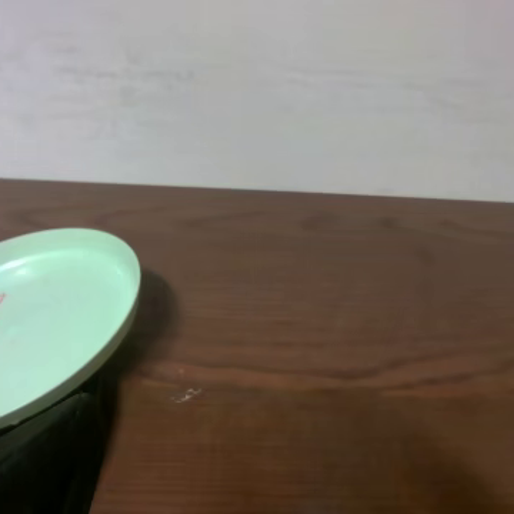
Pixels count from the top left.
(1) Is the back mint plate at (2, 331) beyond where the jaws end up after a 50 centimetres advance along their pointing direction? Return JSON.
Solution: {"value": false}
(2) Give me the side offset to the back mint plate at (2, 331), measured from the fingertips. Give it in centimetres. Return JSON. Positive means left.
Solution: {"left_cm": 23}
